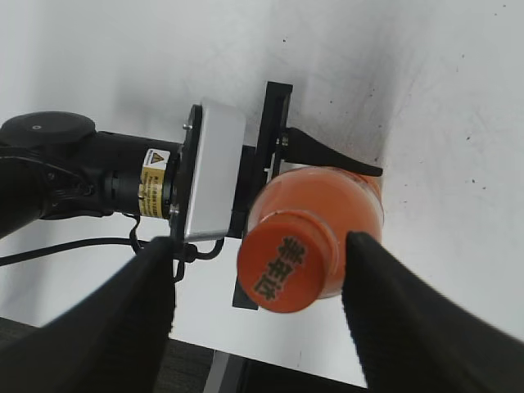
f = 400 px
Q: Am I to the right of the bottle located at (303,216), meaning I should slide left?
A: No.
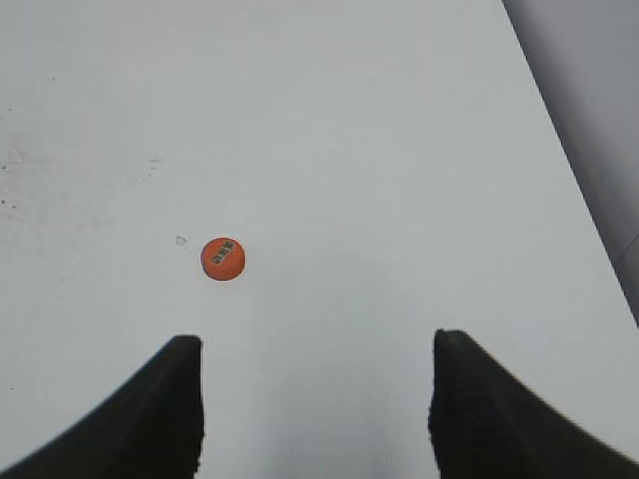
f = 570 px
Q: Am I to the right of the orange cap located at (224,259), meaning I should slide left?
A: Yes.
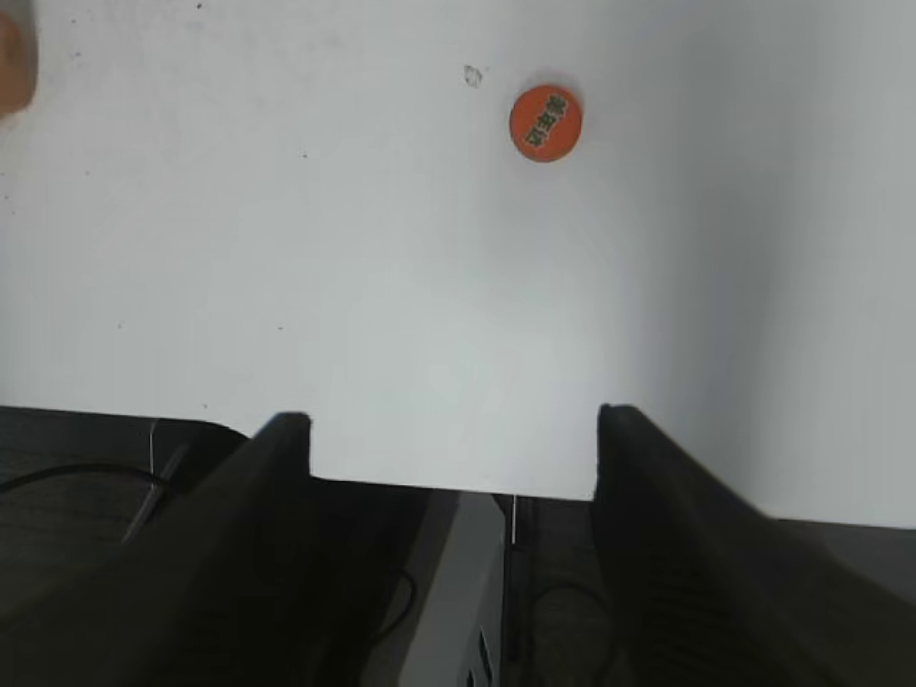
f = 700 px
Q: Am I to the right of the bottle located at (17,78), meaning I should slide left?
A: Yes.
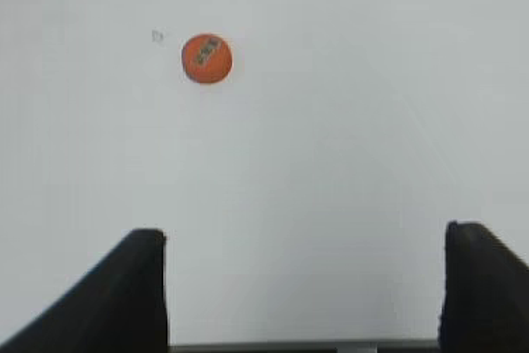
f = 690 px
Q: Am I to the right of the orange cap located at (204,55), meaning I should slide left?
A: Yes.
